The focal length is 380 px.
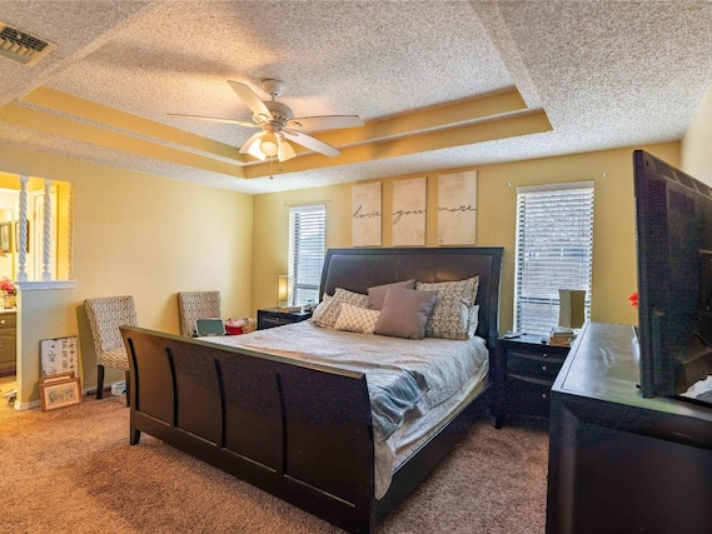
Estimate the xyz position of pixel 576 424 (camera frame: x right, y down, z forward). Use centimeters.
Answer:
(57, 41, 98)

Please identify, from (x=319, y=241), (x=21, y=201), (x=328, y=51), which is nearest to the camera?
(x=328, y=51)

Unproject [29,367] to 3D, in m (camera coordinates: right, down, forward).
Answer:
(-3.09, 0.95, 3.69)

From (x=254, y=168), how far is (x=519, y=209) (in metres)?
3.10

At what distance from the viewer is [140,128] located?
11.7ft

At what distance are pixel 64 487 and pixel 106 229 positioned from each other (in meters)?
2.70

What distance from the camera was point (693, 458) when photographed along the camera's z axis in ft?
2.87

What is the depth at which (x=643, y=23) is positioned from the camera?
1577 millimetres

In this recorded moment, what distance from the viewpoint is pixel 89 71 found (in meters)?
2.68

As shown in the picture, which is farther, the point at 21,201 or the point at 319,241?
the point at 319,241

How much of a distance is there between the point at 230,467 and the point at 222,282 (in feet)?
11.3

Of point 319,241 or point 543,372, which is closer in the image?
point 543,372

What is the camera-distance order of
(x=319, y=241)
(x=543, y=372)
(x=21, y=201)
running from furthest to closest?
(x=319, y=241) > (x=21, y=201) > (x=543, y=372)

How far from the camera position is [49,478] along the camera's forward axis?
2460mm

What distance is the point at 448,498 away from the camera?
2.26m

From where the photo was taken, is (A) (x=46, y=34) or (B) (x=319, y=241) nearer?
(A) (x=46, y=34)

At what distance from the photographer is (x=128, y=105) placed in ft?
10.8

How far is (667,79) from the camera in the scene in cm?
204

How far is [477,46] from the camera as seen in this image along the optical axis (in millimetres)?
2251

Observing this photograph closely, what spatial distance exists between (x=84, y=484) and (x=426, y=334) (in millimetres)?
2621

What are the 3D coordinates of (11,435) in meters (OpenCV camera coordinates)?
(-2.71, 1.33, 3.07)

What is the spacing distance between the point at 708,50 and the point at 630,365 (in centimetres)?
156

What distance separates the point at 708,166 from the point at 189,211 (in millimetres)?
4987
